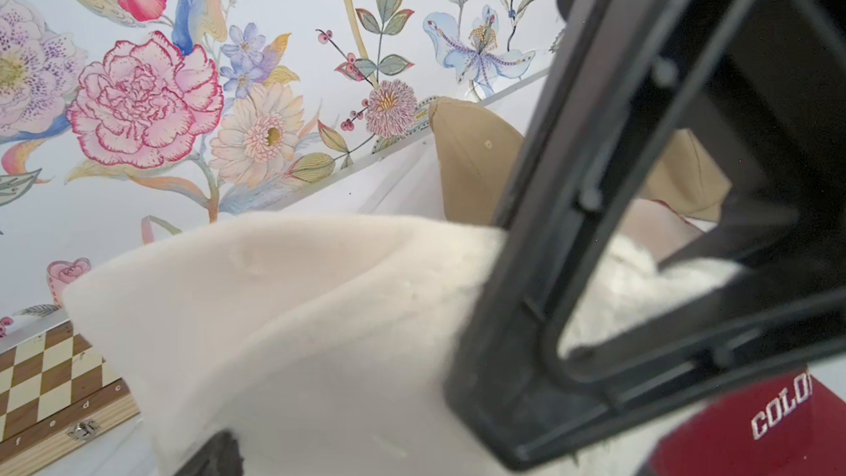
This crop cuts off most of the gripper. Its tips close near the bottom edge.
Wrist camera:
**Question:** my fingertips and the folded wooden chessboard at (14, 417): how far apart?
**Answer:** Approximately 17.3 inches.

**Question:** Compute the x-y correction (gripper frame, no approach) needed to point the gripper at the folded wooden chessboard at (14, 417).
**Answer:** 13.1 inches left; 8.5 inches down.

